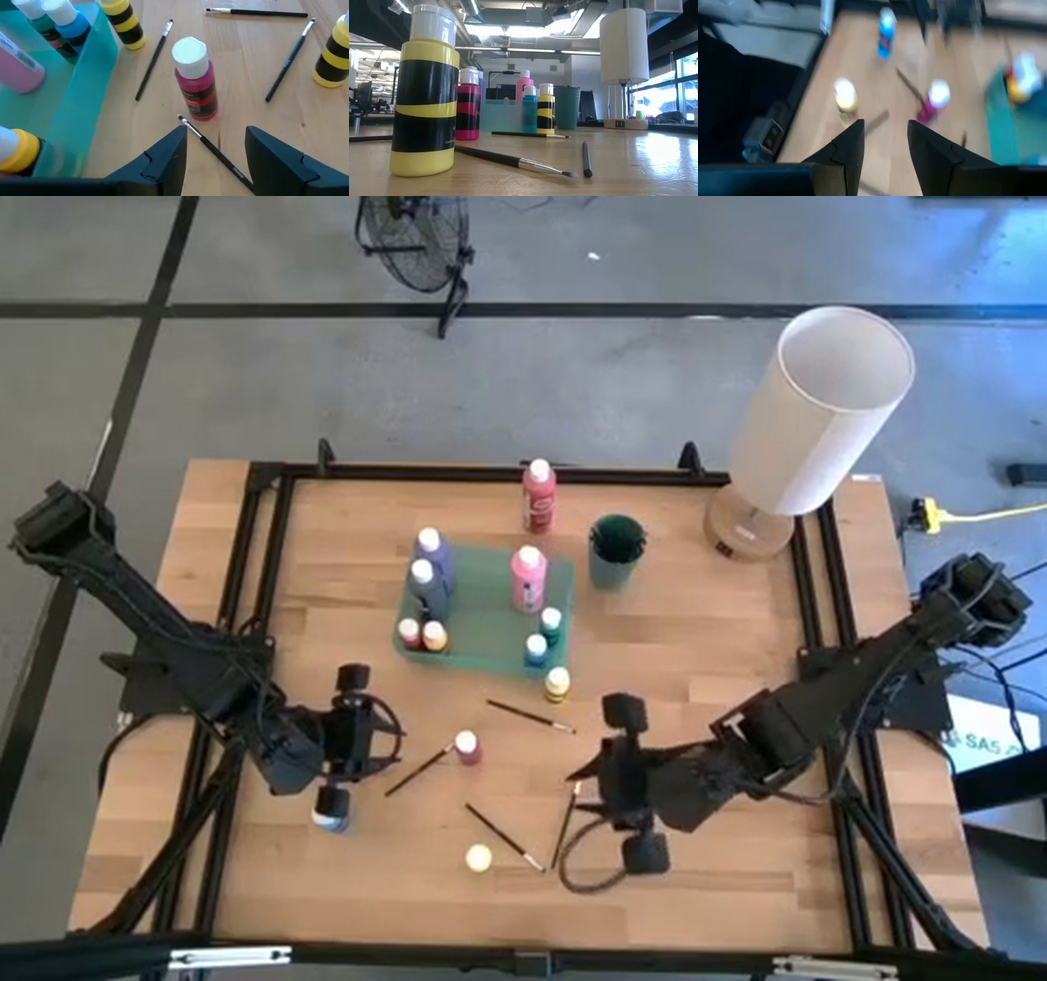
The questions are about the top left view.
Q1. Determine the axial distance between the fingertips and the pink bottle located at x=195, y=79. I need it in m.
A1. 0.08

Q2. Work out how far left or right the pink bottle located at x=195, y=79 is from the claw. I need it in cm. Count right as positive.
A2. -1

